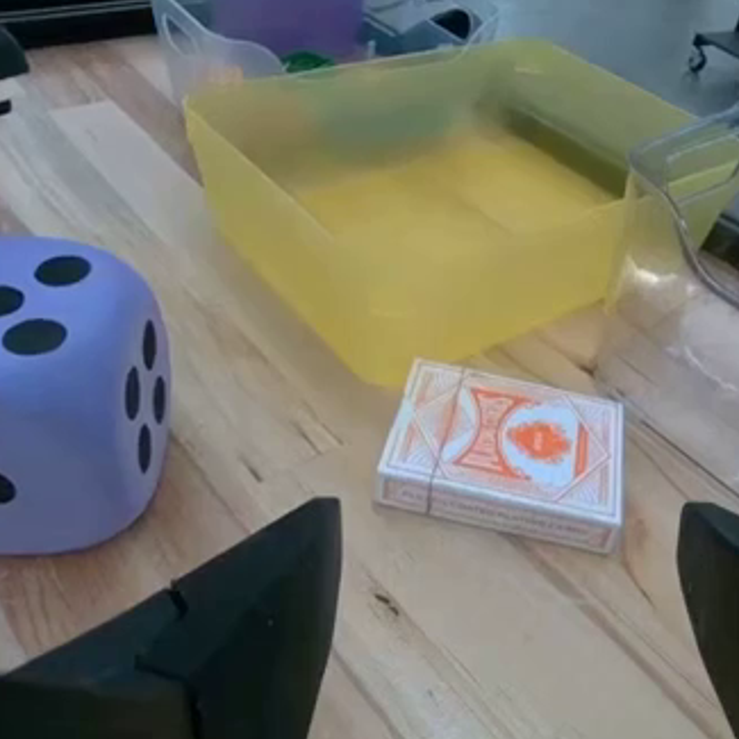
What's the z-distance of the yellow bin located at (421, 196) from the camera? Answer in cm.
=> About 45.4 centimetres
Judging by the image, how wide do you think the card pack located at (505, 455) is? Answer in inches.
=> About 3.5 inches
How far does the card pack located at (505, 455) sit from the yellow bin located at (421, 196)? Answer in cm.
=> About 22.7 centimetres
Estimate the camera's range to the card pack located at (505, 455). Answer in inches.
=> About 11.2 inches
